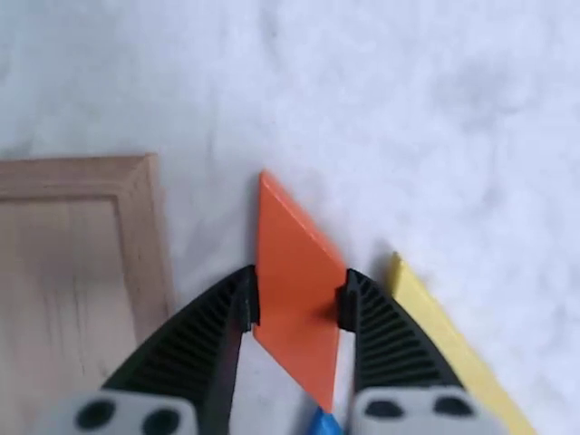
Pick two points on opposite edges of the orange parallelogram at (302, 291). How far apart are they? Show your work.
Actual span ≈ 2.2 cm
Edges: (259, 290), (334, 293)
Span in pixels = √((334 - 259)² + (293 - 290)²) = 75 px
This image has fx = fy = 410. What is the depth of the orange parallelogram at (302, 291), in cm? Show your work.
Distance = focal length × actual span / span in pixels = 410 × 2.2 / 75 = 12.0 cm
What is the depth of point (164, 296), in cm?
13.0
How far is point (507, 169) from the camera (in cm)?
11.2
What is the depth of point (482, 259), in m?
0.12
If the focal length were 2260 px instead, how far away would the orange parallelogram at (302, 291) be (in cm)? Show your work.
Distance = focal length × actual span / span in pixels = 2260 × 2.2 / 75 = 66.3 cm
